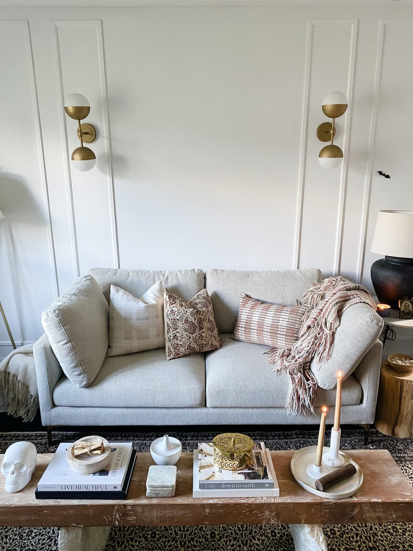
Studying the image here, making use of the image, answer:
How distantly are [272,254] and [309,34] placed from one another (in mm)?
1373

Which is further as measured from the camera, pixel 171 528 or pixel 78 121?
pixel 78 121

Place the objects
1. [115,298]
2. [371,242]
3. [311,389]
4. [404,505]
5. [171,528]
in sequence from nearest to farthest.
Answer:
[404,505], [171,528], [311,389], [115,298], [371,242]

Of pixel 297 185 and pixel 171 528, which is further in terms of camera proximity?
pixel 297 185

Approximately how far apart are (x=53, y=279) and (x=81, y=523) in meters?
1.88

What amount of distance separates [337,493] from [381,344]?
0.92 meters

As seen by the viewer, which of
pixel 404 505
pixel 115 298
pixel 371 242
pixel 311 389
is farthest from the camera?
pixel 371 242

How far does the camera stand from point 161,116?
2787mm

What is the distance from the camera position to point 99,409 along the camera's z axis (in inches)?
86.4

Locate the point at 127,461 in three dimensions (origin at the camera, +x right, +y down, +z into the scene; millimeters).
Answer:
(-284, 669, 1584)

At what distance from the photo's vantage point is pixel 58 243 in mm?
2980

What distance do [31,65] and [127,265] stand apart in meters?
1.37

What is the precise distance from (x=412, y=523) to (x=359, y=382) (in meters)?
0.64

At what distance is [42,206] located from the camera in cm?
293

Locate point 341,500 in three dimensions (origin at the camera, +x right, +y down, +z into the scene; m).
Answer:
(0.45, 0.74, 1.45)

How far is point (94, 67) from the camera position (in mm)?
2703

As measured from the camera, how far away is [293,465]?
160 cm

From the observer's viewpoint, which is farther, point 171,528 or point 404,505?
point 171,528

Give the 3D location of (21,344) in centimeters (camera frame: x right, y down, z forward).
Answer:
(-132, 50, 314)

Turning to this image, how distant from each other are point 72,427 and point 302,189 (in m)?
2.03

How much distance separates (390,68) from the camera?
2734 millimetres

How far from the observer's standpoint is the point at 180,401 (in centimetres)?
218

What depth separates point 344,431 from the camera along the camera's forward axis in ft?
7.92
